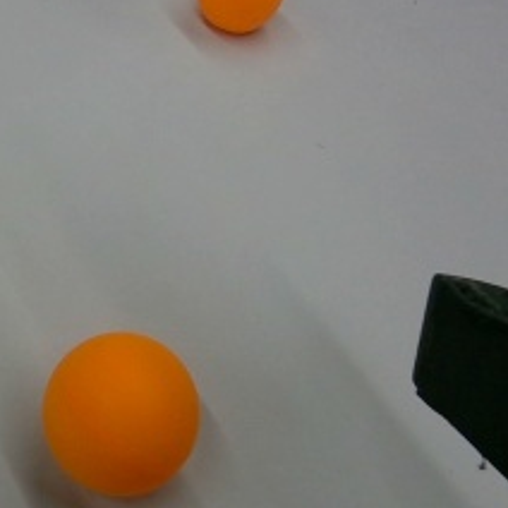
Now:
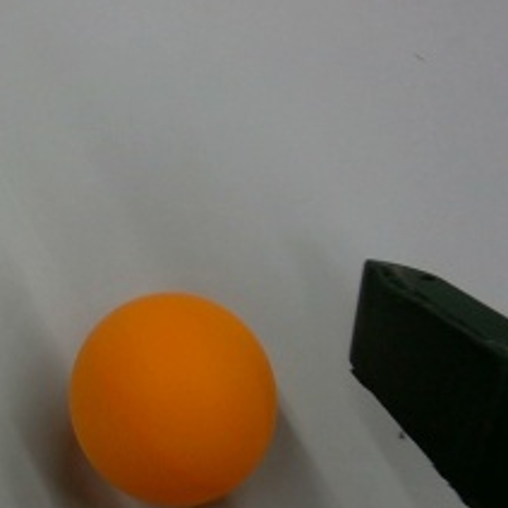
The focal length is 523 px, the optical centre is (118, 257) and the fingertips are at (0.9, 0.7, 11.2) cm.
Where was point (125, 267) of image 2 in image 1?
[88, 312]
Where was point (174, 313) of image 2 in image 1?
[123, 345]
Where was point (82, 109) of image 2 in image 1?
[52, 185]
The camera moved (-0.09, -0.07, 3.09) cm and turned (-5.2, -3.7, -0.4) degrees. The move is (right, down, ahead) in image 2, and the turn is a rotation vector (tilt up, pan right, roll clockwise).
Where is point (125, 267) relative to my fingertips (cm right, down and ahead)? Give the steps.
In image 1: (88, 312)
Lens distortion: small
Corrected for the turn = (88, 312) rotated by (5.2, 3.7, 0.4) degrees = (122, 264)
Shift in x = 122 - 125 = -3 px, too small to triangulate
Depth by eye: about 13.3 cm
Right of the camera = (x - centre x) * depth / focal length = (125 - 118) * 13.3 / 523 = 0.2 cm
Down from the camera = (y - centre y) * depth / focal length = (267 - 257) * 13.3 / 523 = 0.3 cm
From the fingertips = (right, down, depth) - fingertips = (0.2, 0.3, 13.3) - (0.9, 0.7, 11.2) = (-0.7, -0.4, 2.1) cm
Between the fingers? no
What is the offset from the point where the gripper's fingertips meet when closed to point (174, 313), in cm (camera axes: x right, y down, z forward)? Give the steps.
In image 1: (123, 345)
Lens distortion: small
Corrected for the turn = (123, 345) rotated by (5.2, 3.7, 0.4) degrees = (156, 297)
Shift in x = 156 - 174 = -18 px
Pixels from centre = 156 - 118 = 38 px
Depth = (focal length * move right - pixels from centre * move ahead) / shift = (523 * (-0.09) - 38 * 3.09) / (-18) = (-47.07 - 117.42) / (-18) = -164.49 / (-18) = 9.1 cm
Right of the camera = (x - centre x) * depth / focal length = (174 - 118) * 9.1 / 523 = 1.0 cm
Down from the camera = (y - centre y) * depth / focal length = (313 - 257) * 9.1 / 523 = 1.0 cm
From the fingertips = (right, down, depth) - fingertips = (1.0, 1.0, 9.1) - (0.9, 0.7, 11.2) = (0.1, 0.3, -2.1) cm
Between the fingers? yes
